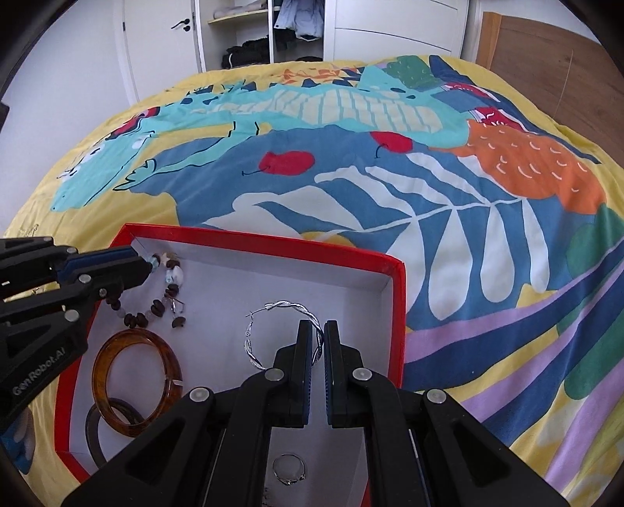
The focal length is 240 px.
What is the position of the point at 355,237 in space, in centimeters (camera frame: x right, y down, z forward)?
(2.7, -2.0, 16.7)

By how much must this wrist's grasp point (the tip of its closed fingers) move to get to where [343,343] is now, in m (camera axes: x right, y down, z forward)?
(0.014, 0.008, 0.006)

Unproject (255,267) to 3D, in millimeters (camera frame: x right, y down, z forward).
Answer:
(-41, 1, 156)

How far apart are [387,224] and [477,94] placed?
0.49m

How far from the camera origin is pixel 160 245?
157mm

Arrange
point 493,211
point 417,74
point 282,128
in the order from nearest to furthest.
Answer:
point 493,211
point 282,128
point 417,74

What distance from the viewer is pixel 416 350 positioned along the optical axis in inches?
4.98

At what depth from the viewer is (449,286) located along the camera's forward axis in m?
0.15

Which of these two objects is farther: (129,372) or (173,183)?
(173,183)

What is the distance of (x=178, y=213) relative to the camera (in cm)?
19.5

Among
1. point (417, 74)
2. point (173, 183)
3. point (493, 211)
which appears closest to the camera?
point (493, 211)

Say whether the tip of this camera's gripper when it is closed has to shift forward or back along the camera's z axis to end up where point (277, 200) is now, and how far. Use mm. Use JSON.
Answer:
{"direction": "forward", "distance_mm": 52}

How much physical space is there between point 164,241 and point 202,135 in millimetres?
239

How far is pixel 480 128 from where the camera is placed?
28.8 cm

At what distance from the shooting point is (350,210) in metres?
0.18

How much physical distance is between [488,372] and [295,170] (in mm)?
242

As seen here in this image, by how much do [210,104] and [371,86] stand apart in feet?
1.28

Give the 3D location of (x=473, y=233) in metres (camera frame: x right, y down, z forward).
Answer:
(0.136, -0.029, 0.178)

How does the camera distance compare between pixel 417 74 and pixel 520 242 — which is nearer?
pixel 520 242

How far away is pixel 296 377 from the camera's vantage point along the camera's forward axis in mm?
77

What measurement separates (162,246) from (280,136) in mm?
209

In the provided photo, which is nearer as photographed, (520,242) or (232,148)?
(520,242)

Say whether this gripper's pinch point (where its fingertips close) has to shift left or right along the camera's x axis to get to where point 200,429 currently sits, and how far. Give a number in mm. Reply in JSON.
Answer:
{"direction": "left", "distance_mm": 33}

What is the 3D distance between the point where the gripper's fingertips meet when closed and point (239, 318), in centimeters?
5.3

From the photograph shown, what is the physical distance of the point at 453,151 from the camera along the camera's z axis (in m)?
0.27

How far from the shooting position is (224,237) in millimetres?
140

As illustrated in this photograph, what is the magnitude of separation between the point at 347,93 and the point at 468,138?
26.0cm
